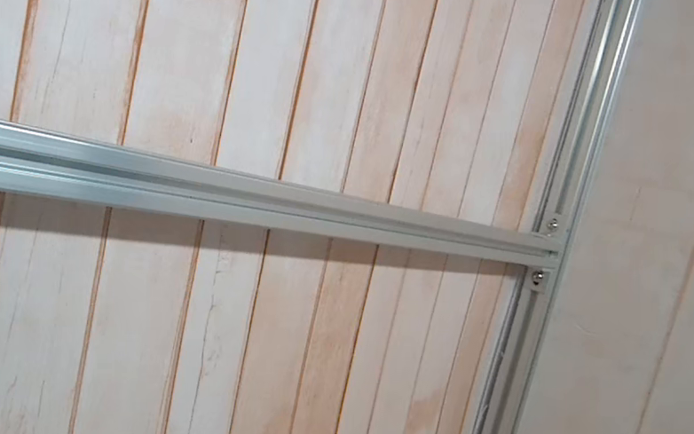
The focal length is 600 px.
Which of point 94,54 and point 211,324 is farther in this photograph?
point 211,324

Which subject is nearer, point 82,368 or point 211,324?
point 82,368

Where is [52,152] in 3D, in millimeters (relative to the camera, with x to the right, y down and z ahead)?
(-148, -30, 278)

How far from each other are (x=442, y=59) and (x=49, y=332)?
0.41 meters

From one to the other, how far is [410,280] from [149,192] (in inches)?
13.70

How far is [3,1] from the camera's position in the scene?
0.29 m

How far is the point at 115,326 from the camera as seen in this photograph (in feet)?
1.23

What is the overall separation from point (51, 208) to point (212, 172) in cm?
9.8

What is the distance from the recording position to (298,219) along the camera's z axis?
1.362 ft

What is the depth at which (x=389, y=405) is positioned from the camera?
0.63m

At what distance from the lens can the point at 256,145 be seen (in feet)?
1.43

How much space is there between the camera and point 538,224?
29.70 inches

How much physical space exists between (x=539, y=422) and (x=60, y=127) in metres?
0.65

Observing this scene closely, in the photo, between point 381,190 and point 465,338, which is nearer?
point 381,190

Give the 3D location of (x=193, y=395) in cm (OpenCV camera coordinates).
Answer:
(-11.7, 12.6, 43.6)

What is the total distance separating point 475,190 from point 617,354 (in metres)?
0.24

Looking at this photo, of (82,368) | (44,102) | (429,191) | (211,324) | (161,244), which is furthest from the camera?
(429,191)

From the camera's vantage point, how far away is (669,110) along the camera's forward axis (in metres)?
0.72

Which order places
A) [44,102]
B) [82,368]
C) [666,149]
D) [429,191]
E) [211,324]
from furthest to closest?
[666,149]
[429,191]
[211,324]
[82,368]
[44,102]

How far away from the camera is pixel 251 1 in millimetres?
408

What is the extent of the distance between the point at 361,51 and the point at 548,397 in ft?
1.55

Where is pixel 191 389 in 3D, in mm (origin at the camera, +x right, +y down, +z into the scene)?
(-119, 121, 433)

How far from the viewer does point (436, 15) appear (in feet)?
1.82
